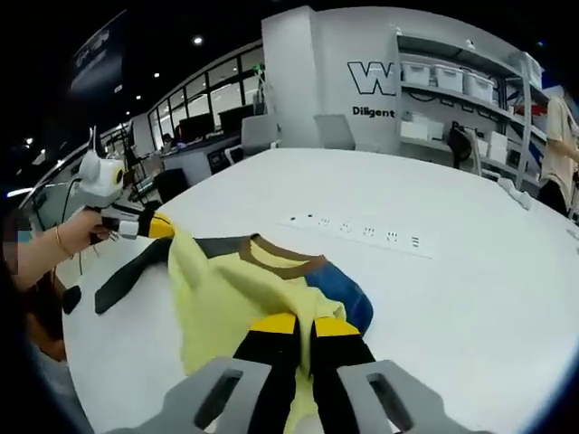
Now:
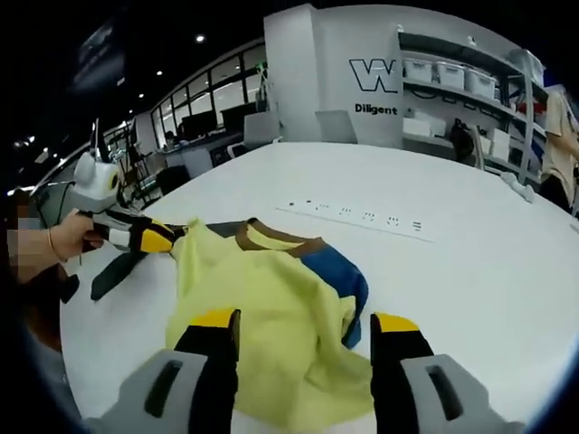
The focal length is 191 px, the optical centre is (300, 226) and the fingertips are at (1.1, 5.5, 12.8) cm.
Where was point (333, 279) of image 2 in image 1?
[338, 299]
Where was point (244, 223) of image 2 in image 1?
[247, 239]
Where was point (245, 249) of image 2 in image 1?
[250, 267]
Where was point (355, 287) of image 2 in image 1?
[360, 307]
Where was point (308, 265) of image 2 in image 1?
[312, 284]
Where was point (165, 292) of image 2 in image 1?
[168, 311]
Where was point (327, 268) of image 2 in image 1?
[330, 287]
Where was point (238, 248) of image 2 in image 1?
[242, 266]
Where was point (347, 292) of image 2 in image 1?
[352, 312]
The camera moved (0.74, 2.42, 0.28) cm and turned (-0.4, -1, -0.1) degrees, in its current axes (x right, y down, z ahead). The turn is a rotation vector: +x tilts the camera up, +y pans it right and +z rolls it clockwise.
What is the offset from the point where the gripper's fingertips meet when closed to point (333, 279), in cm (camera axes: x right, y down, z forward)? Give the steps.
In image 1: (338, 299)
Lens distortion: too large to triangulate
Depth by eye: about 20.0 cm
Right of the camera: about 3.5 cm
Down from the camera: about 5.8 cm
Offset = (right, down, depth) - fingertips = (3.5, 5.8, 20.0) - (1.1, 5.5, 12.8) = (2.4, 0.3, 7.2) cm
Is that point where the fingertips would close? no
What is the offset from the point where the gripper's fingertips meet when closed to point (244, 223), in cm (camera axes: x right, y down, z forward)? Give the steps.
In image 1: (247, 239)
Lens distortion: small
Without the rotation = (247, 239) rotated by (0.4, 1, 0.1) degrees = (251, 238)
Disparity in y = 238 - 223 = 15 px
Pixels from centre = 238 - 226 = 12 px
Depth = (focal length * move down - pixels from centre * move ahead) / disparity = (191 * 2.42 - 12 * 0.28) / 15 = (462.22 - 3.36) / 15 = 458.86 / 15 = 30.6 cm
Right of the camera: about -9.3 cm
Down from the camera: about -0.4 cm
Offset = (right, down, depth) - fingertips = (-9.3, -0.4, 30.6) - (1.1, 5.5, 12.8) = (-10.4, -5.9, 17.8) cm
Is that point where the fingertips would close? no
